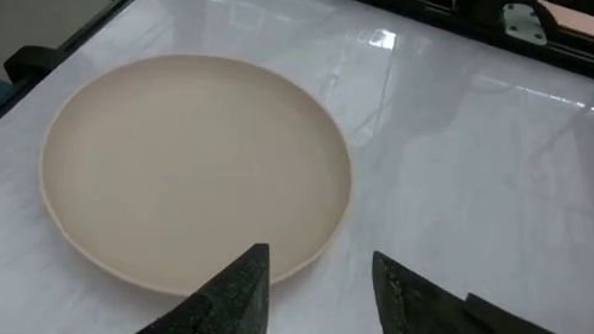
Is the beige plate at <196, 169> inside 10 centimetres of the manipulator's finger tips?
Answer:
nope
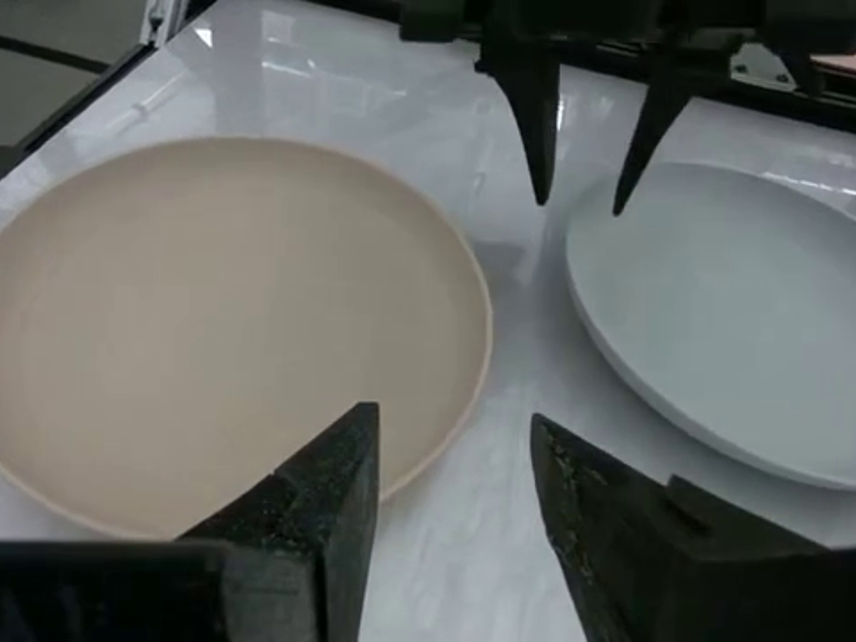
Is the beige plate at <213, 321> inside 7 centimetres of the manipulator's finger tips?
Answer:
nope
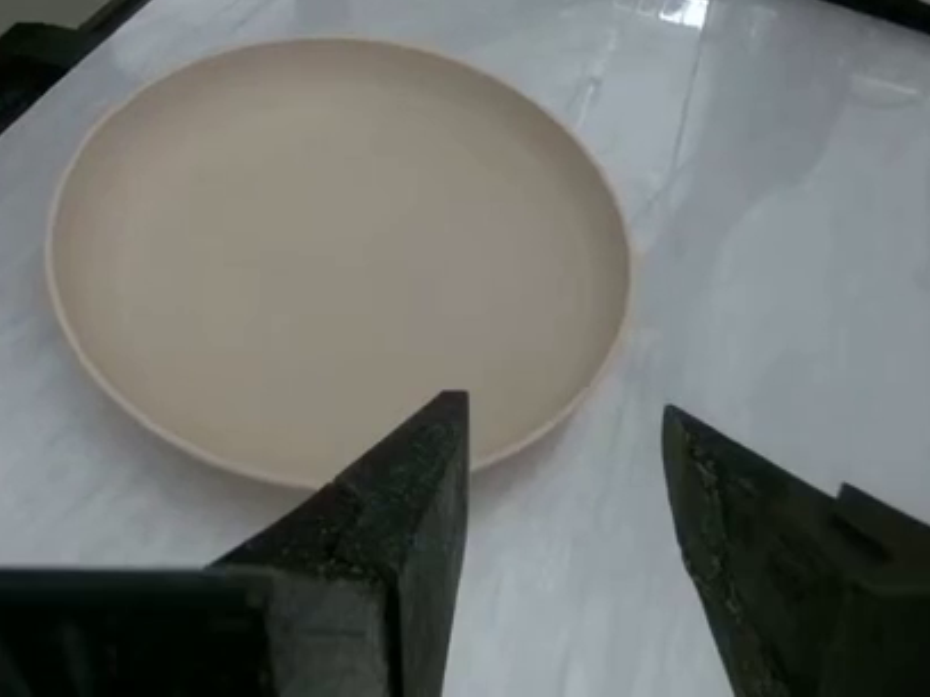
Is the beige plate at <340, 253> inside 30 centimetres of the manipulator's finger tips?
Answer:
yep
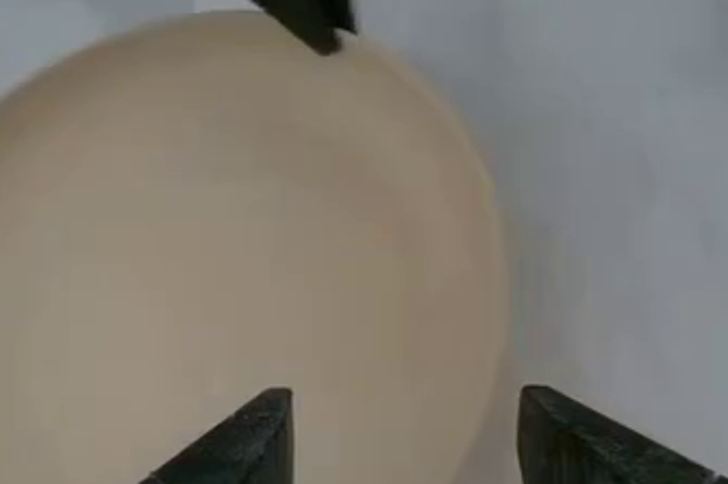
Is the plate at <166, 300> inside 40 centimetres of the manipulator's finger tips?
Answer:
yep
